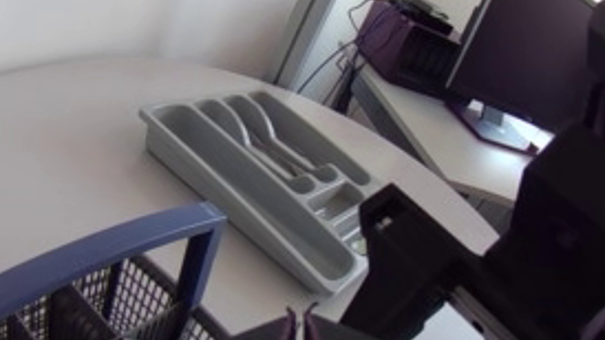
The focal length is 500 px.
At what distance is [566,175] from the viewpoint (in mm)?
136

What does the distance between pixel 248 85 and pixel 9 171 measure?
1.883 ft

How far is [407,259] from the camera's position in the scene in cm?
18.6

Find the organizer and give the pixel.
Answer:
(241,197)

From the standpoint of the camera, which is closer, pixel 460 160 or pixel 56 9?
pixel 56 9

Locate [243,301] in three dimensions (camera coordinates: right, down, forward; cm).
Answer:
(-6.3, 14.2, 52.5)

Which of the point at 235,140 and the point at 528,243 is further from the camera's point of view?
the point at 235,140

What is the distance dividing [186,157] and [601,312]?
21.38 inches

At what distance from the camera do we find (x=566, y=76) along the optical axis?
55.09 inches

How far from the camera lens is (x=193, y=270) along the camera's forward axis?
317 millimetres

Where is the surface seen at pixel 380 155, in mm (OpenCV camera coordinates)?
(158, -29, 999)

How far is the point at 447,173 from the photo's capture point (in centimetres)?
108.4

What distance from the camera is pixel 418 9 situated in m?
1.42

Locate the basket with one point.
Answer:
(32, 332)

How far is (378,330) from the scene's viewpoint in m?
0.18

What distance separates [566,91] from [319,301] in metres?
1.26

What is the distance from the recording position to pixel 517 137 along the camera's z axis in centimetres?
156.1

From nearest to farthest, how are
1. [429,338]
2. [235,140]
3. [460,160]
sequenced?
[429,338]
[235,140]
[460,160]

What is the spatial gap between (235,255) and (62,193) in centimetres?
22.0
